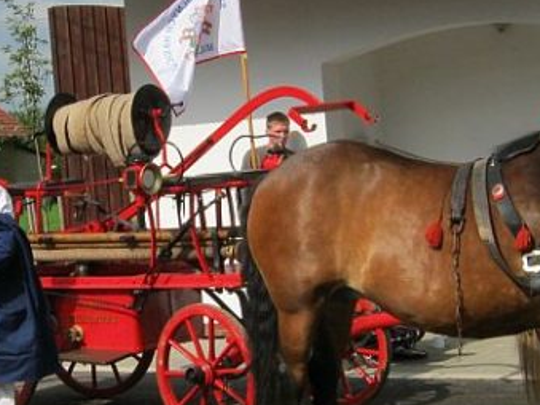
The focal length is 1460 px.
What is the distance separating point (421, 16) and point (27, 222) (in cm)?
373

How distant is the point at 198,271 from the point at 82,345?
86 cm

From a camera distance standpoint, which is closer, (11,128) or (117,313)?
(117,313)

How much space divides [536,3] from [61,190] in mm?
4344

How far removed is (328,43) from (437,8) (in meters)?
0.97

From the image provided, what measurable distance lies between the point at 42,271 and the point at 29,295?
2.52m

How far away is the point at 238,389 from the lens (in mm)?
8434

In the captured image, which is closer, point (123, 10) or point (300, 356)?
point (300, 356)

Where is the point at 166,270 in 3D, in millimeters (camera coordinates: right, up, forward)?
(-615, -402, 8643)

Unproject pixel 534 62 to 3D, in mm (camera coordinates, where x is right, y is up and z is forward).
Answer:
(2327, 1230, 13177)

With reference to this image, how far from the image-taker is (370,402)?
30.4ft

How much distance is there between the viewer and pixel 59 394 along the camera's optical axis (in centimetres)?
1024

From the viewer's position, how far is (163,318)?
28.8 ft

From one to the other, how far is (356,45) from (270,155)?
326 centimetres

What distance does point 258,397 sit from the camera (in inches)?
287

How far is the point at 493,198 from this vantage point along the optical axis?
254 inches

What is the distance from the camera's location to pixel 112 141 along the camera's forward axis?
8.84 m

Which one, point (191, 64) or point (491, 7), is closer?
point (191, 64)

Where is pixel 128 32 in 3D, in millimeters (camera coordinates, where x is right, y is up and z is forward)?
(-1286, 1540, 13204)

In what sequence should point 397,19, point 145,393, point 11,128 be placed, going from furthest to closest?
point 11,128, point 397,19, point 145,393

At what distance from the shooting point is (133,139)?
876cm

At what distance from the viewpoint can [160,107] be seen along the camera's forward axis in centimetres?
893

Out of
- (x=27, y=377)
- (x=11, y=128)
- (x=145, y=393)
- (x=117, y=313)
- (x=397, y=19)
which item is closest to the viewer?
(x=27, y=377)
